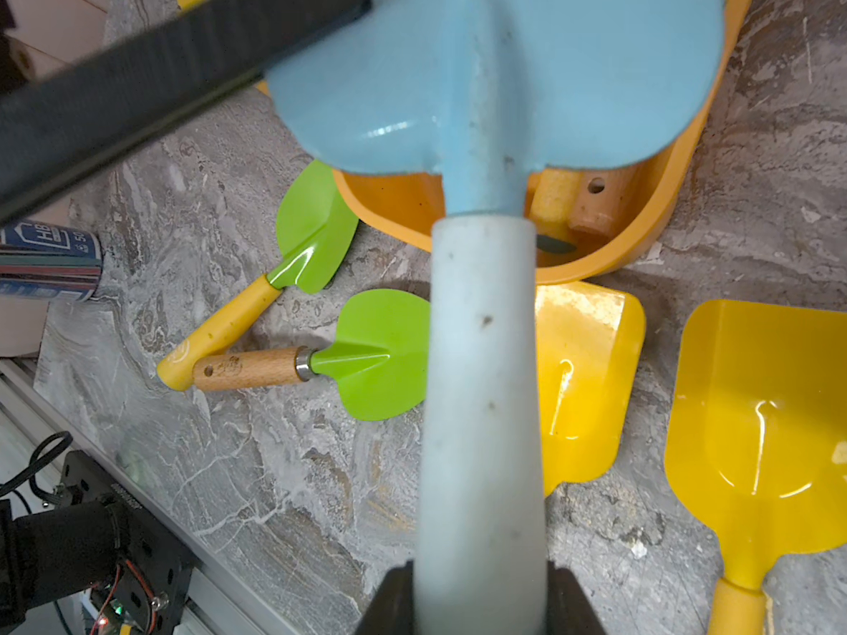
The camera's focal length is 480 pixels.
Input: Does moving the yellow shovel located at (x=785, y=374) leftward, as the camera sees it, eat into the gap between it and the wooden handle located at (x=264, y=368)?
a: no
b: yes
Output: b
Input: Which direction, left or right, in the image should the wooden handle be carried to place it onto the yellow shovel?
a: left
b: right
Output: b
